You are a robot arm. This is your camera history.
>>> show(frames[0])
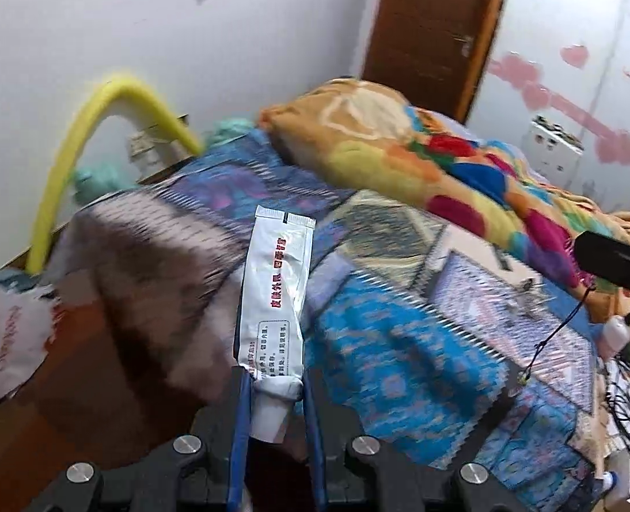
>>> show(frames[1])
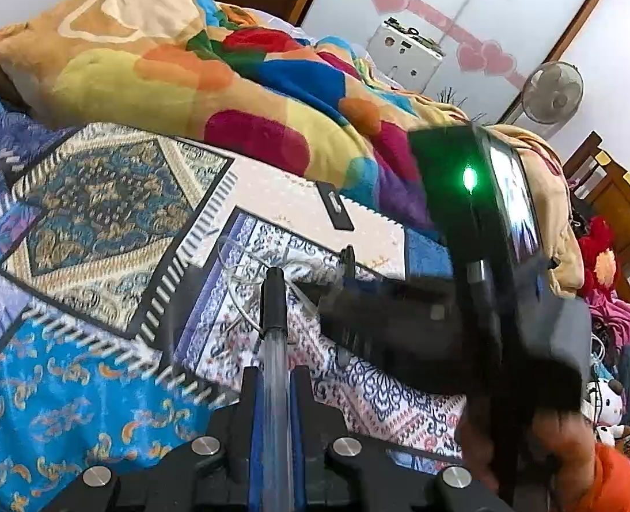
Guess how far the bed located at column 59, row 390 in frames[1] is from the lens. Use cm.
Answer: approximately 16.1 cm
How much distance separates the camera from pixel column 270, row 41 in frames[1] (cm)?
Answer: approximately 56.0 cm
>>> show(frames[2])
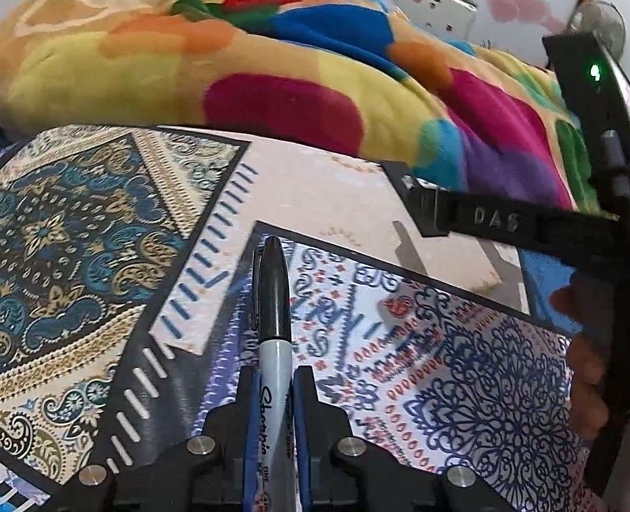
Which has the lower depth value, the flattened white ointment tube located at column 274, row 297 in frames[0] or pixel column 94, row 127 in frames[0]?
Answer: the flattened white ointment tube located at column 274, row 297 in frames[0]
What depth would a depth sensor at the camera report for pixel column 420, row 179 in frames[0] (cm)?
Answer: approximately 70.2 cm
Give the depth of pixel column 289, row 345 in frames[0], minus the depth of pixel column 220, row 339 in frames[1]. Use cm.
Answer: -11.0 cm
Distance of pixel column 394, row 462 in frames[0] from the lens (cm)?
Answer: approximately 6.7 cm
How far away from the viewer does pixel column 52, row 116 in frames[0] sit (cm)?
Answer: approximately 75.9 cm
